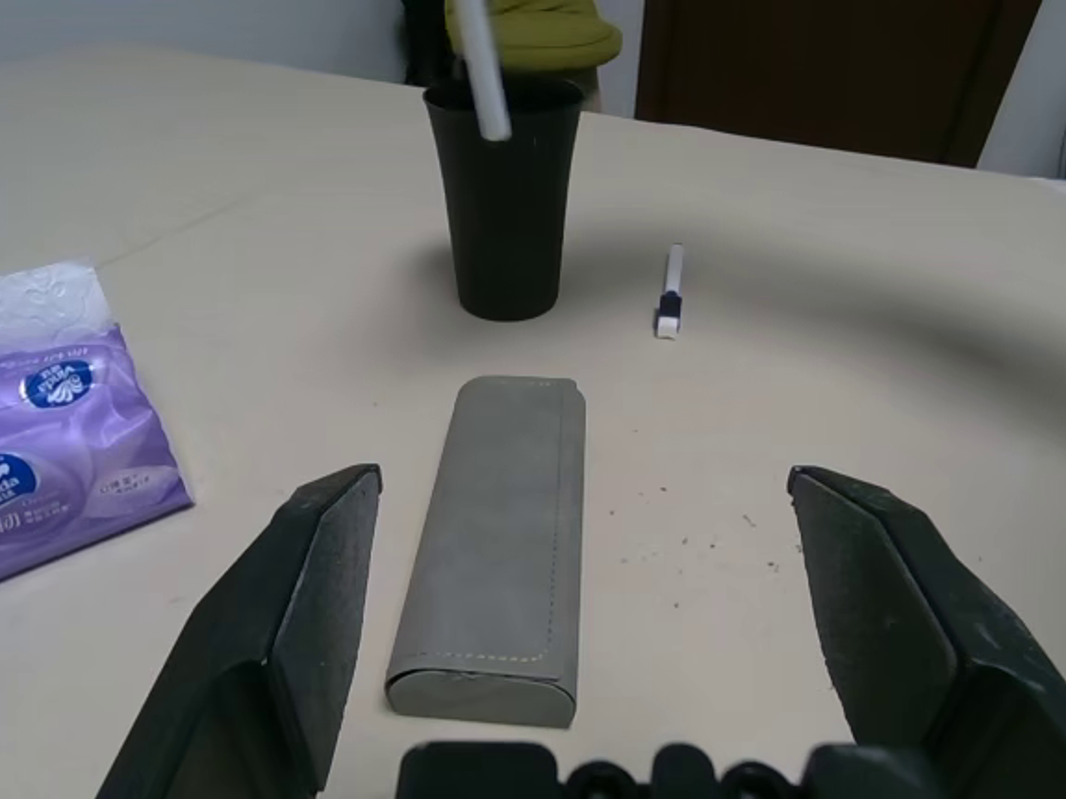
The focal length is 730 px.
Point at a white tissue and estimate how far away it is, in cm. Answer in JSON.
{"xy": [54, 304], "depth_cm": 27.8}
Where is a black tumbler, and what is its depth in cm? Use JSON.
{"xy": [503, 186], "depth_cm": 36.4}
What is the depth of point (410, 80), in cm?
229.1
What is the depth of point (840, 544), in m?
0.11
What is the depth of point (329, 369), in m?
0.38
